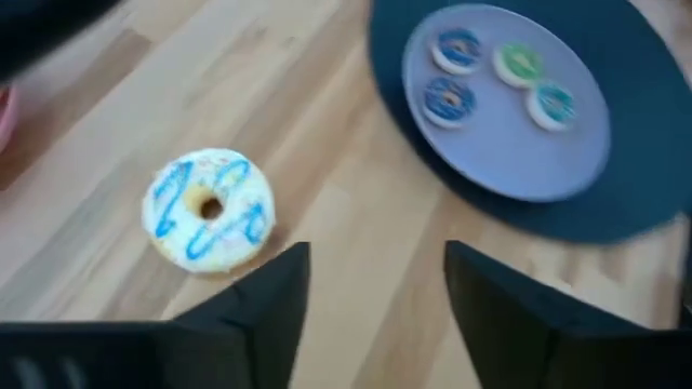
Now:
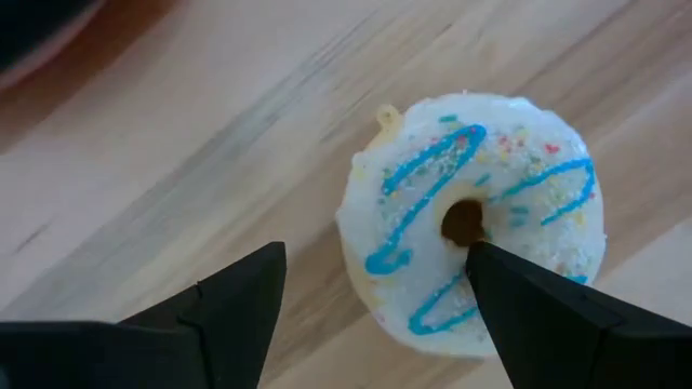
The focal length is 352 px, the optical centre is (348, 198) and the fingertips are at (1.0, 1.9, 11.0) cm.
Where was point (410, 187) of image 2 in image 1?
[166, 193]
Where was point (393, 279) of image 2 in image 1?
[169, 235]
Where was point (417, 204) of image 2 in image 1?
[172, 200]
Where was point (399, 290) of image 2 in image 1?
[175, 239]
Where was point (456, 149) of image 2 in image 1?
[181, 172]
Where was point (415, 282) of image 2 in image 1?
[181, 232]
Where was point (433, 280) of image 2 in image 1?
[190, 229]
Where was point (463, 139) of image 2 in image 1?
[183, 167]
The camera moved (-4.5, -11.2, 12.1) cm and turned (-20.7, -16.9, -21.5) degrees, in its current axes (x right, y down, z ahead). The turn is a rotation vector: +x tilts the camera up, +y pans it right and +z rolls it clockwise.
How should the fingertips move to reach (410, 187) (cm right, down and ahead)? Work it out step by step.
Match in image 1: (166, 193)
Lens distortion: small
Corrected for the turn = (166, 193) rotated by (20.7, 16.9, 21.5) degrees = (308, 19)
Shift in y = 19 - 187 = -168 px
Pixels from centre = 19 - 198 = -179 px
Depth = (focal length · move down - pixels from centre · move ahead) / shift = (352 · (-11.2) - (-179) · 12.1) / (-168) = (-3942.4 - (-2165.9)) / (-168) = -1776.5 / (-168) = 10.6 cm
Right of the camera = (x - centre x) · depth / focal length = (410 - 348) · 10.6 / 352 = 1.9 cm
Down from the camera = (y - centre y) · depth / focal length = (187 - 198) · 10.6 / 352 = -0.3 cm
Offset = (right, down, depth) - fingertips = (1.9, -0.3, 10.6) - (1.0, 1.9, 11.0) = (0.9, -2.2, -0.4) cm
Between the fingers? no
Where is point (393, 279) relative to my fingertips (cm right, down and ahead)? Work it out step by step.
Match in image 1: (169, 235)
Lens distortion: small
Corrected for the turn = (169, 235) rotated by (20.7, 16.9, 21.5) degrees = (301, 63)
Shift in y = 63 - 279 = -216 px
Pixels from centre = 63 - 198 = -135 px
Depth = (focal length · move down - pixels from centre · move ahead) / shift = (352 · (-11.2) - (-135) · 12.1) / (-216) = (-3942.4 - (-1633.5)) / (-216) = -2308.9 / (-216) = 10.7 cm
Right of the camera = (x - centre x) · depth / focal length = (393 - 348) · 10.7 / 352 = 1.4 cm
Down from the camera = (y - centre y) · depth / focal length = (279 - 198) · 10.7 / 352 = 2.5 cm
Offset = (right, down, depth) - fingertips = (1.4, 2.5, 10.7) - (1.0, 1.9, 11.0) = (0.4, 0.6, -0.3) cm
Between the fingers? yes
